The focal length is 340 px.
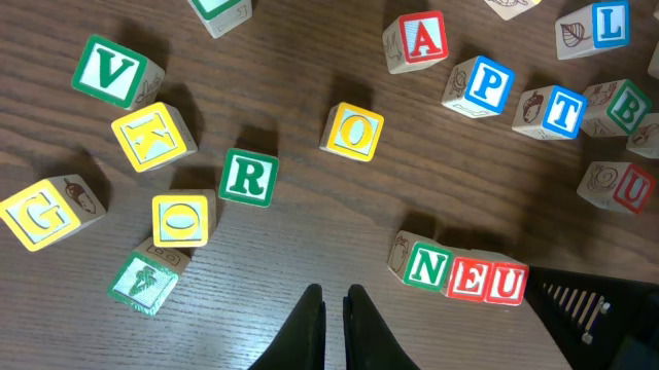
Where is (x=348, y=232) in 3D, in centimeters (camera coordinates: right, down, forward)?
(1.2, 3.4, 24.1)

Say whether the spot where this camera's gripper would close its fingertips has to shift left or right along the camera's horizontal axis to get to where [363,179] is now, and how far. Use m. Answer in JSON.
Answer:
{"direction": "right", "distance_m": 0.024}

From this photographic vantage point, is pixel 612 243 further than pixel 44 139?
Yes

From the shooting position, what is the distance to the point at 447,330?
0.265 metres

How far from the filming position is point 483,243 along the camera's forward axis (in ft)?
0.860

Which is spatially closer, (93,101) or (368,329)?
(368,329)

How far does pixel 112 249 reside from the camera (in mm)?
213

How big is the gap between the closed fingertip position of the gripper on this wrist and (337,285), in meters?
0.153

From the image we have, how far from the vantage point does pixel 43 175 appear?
0.200m

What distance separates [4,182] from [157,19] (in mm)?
133

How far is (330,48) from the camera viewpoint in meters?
0.224

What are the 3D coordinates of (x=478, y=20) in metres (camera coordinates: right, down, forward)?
(0.107, -0.121, 0.242)

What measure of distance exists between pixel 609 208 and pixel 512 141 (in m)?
0.097

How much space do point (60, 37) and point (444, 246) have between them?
27.7 centimetres

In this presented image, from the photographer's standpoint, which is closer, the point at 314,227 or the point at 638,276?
the point at 314,227

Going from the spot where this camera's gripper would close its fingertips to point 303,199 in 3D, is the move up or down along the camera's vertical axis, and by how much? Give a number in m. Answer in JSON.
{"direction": "up", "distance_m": 0.024}

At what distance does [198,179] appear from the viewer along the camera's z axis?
0.217m

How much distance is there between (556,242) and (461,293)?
0.111 m

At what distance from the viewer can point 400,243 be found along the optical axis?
9.40 inches

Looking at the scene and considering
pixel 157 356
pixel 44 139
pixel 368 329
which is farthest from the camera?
pixel 157 356

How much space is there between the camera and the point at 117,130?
0.584ft

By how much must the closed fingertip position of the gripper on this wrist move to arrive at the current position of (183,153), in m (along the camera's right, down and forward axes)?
(-0.085, -0.052, 0.097)

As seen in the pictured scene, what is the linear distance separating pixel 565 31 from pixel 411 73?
124 mm

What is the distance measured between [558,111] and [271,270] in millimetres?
227

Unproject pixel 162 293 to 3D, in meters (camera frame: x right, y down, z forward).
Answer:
(-0.098, 0.063, 0.192)

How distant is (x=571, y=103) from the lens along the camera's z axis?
0.229 metres

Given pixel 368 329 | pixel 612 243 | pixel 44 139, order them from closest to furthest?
pixel 368 329 → pixel 44 139 → pixel 612 243
